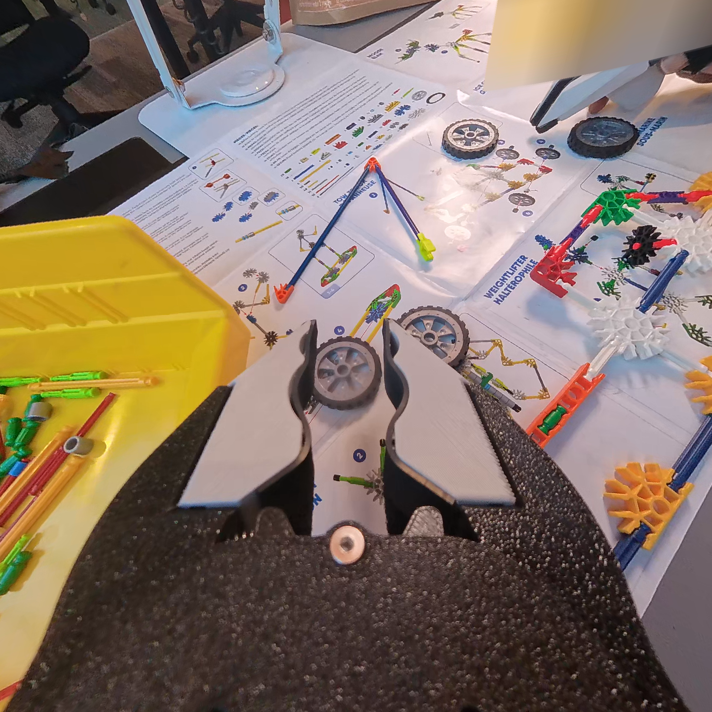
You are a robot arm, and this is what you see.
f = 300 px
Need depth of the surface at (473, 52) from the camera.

31.4 centimeters from the camera.

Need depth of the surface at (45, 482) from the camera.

16.6 centimeters from the camera.

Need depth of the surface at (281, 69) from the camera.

33.6 centimeters from the camera.

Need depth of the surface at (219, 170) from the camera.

27.9 centimeters from the camera.

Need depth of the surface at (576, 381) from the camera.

15.4 centimeters from the camera.

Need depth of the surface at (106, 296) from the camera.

13.6 centimeters from the camera.

